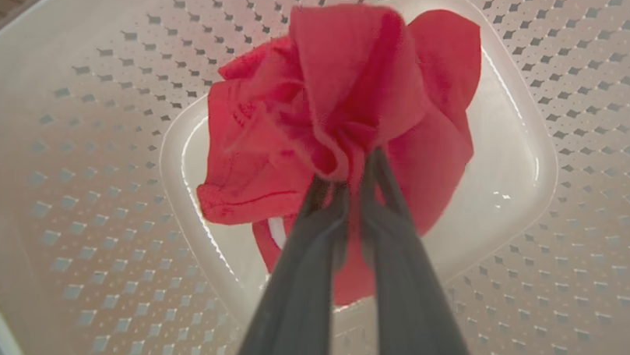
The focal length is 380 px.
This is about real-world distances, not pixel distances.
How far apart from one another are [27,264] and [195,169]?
0.097 meters

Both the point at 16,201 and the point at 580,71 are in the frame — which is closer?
the point at 16,201

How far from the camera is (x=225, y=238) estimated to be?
9.89 inches

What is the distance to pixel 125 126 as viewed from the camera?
200 mm

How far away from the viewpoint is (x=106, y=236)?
190mm

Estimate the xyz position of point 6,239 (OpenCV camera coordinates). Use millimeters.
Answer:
(-111, 22, 153)

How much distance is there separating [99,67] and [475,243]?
24.0 cm

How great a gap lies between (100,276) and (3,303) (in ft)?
0.127

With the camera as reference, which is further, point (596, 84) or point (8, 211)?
point (596, 84)

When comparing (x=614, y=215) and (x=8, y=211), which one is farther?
(x=614, y=215)

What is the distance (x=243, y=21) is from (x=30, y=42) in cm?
8.6

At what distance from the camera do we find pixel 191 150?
240 millimetres

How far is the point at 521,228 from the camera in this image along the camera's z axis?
255 millimetres

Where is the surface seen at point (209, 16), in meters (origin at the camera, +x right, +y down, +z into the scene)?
(-0.049, -0.074, 0.175)

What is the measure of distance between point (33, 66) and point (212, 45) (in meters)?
0.074

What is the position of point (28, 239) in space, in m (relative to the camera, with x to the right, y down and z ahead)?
(-0.108, 0.023, 0.160)

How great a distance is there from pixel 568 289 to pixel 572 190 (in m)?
0.074

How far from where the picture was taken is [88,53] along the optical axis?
15.9cm

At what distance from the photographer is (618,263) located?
0.632 feet

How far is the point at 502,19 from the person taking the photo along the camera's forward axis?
0.229 meters

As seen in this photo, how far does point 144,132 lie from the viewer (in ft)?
0.695
